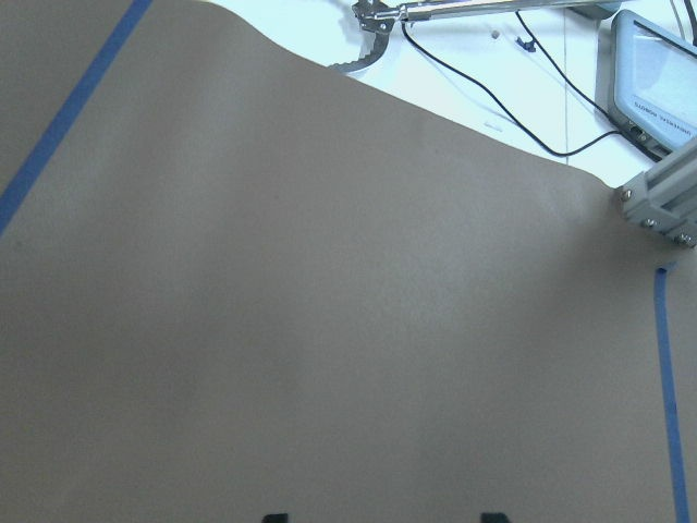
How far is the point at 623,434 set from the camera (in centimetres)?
30.3

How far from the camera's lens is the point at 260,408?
244 mm

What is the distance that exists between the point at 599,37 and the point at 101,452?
2.522 ft

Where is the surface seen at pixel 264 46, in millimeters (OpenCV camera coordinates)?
(-58, -149, 346)

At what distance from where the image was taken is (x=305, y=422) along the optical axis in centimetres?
24.7

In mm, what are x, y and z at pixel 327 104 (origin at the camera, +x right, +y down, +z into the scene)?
(-15, -108, 341)

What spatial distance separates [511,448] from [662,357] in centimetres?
14.3

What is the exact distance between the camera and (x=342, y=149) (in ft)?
1.077

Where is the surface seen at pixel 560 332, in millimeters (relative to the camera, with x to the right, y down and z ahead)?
(134, 43, 320)

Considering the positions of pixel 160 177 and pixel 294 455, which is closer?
pixel 294 455

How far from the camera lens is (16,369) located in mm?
218

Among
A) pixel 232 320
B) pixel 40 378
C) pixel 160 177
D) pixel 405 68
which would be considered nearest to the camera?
pixel 40 378

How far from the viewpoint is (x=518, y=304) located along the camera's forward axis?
0.319 meters

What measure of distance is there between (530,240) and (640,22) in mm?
532

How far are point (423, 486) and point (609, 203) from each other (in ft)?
0.856

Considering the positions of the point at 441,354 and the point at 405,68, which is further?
the point at 405,68

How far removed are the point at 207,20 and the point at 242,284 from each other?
0.632ft

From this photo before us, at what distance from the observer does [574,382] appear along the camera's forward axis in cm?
30.7

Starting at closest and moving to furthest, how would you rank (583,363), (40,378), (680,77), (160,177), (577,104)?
(40,378) < (160,177) < (583,363) < (577,104) < (680,77)

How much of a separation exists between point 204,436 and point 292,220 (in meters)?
0.126

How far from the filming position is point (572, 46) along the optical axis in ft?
2.185

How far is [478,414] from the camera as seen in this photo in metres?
0.277

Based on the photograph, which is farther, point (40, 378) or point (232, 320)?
point (232, 320)
